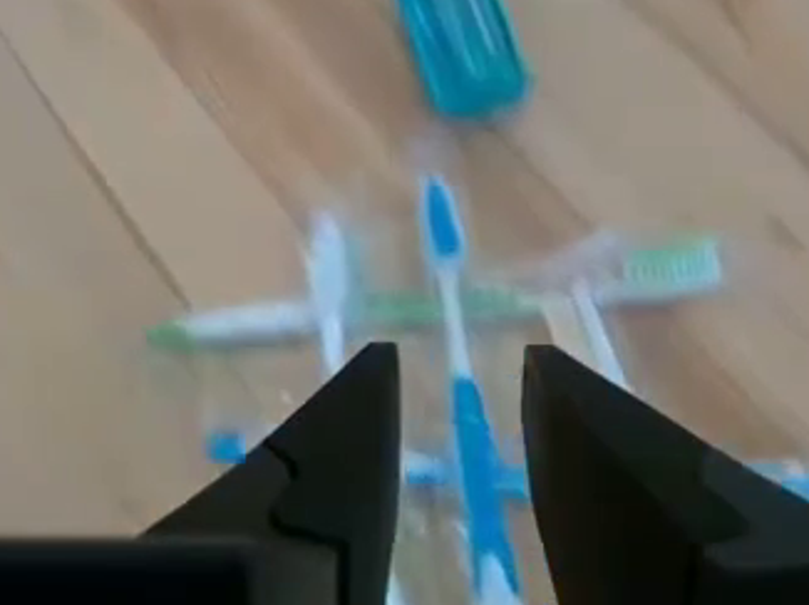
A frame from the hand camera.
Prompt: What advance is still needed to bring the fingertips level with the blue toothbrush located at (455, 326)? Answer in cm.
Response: 13.8

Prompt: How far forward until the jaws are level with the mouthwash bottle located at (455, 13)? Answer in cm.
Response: 20.1

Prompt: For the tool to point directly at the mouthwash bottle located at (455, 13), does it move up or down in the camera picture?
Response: up

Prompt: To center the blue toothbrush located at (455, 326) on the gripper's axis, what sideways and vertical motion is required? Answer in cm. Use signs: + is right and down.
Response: 1.2, 6.1

